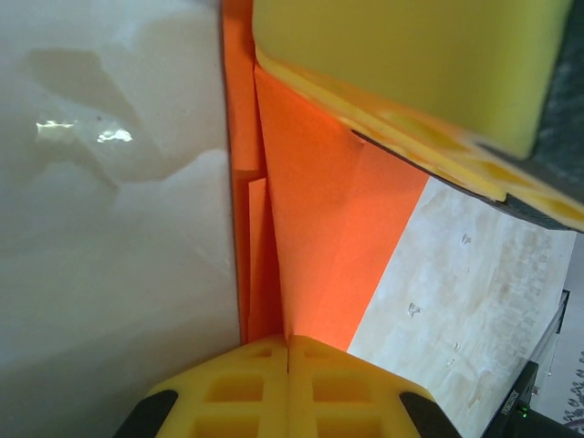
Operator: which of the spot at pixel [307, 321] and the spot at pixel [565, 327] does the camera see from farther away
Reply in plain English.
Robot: Between the spot at pixel [307, 321] and the spot at pixel [565, 327], the more distant from the lens is the spot at pixel [565, 327].
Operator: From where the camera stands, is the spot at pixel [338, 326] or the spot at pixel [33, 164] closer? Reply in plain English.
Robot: Measured from the camera, the closer of the spot at pixel [338, 326] and the spot at pixel [33, 164] is the spot at pixel [33, 164].
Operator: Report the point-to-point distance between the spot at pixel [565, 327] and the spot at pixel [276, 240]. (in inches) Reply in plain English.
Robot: The distance separating the spot at pixel [565, 327] and the spot at pixel [276, 240] is roughly 27.9 inches.
